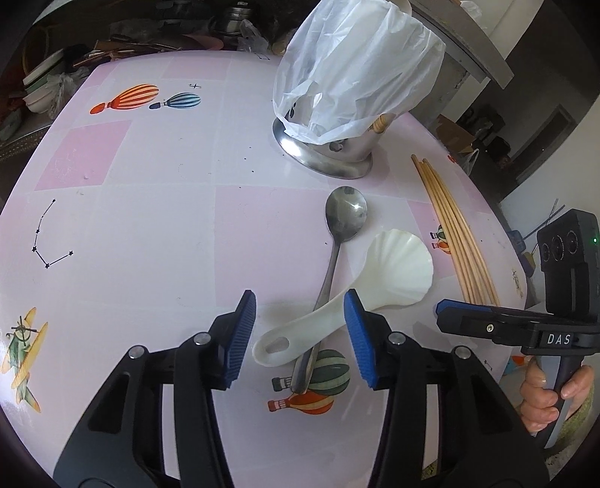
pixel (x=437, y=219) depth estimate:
9.8 in
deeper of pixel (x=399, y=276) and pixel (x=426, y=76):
Pixel (x=399, y=276)
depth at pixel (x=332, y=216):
7.2 in
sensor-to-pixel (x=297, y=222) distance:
6.9 in
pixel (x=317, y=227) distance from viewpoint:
7.1 in
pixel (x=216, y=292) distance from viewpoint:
5.1 in
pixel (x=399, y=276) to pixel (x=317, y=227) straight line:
3.1 in
